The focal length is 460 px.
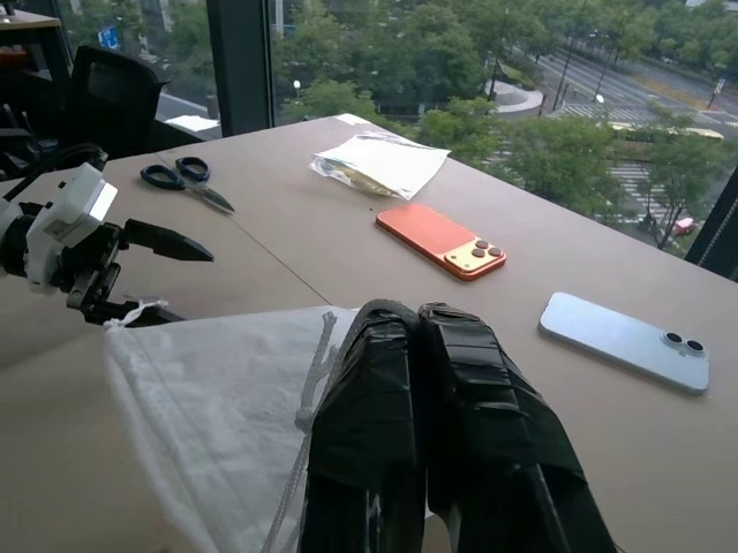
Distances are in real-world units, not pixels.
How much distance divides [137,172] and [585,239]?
62.3 cm

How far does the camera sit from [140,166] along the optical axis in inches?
26.58

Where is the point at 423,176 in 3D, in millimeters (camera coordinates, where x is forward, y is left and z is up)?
(669, -90, 148)

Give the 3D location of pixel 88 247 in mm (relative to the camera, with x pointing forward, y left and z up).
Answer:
(323, 196, 22)

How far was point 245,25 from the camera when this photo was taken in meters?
1.120

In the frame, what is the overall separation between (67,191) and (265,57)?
3.506 ft

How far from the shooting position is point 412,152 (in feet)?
2.433

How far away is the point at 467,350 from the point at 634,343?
1.352 ft

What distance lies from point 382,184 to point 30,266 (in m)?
0.428

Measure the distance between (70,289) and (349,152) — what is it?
0.475 metres

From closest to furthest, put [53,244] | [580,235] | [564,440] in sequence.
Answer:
[564,440] < [53,244] < [580,235]

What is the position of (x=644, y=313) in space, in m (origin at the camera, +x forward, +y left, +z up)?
(0.453, -0.281, -0.037)

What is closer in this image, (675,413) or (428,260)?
(675,413)

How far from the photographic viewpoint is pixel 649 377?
0.388 meters

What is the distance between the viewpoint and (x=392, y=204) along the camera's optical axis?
24.68 inches

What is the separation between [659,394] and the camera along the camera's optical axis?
1.224 feet

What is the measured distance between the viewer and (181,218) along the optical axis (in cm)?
56.1

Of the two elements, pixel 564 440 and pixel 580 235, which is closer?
pixel 564 440

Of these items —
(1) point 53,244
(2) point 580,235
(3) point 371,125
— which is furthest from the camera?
(3) point 371,125

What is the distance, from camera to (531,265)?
0.518 meters

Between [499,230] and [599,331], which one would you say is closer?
[599,331]

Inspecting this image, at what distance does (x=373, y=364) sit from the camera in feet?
0.220

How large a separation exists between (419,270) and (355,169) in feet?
0.739
